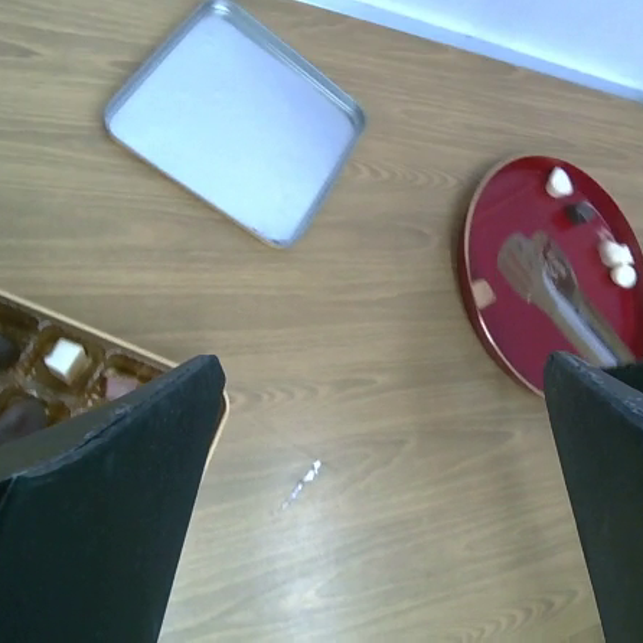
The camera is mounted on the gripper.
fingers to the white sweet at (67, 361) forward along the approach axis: 12 centimeters.
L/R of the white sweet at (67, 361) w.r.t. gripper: Left.
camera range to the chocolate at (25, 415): 36 centimeters.
